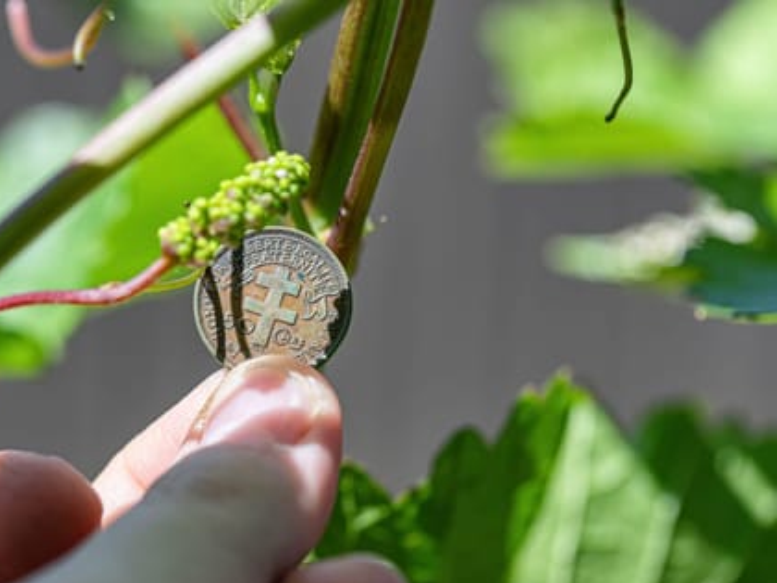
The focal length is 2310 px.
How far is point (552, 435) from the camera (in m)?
0.372
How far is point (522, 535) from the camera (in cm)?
37.4
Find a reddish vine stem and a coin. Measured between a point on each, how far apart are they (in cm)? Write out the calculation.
Reddish vine stem: at (56, 298), depth ≈ 28.9 cm
Coin: at (274, 298), depth ≈ 30.3 cm
Difference in the image plane ≈ 2.7 cm
Depth difference = 30.3 - 28.9 = 1.4 cm
Straight-line distance = √(difference in the image plane² + depth difference²) = √(2.7² + 1.4²) = 3.0 cm
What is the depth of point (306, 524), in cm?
27.8
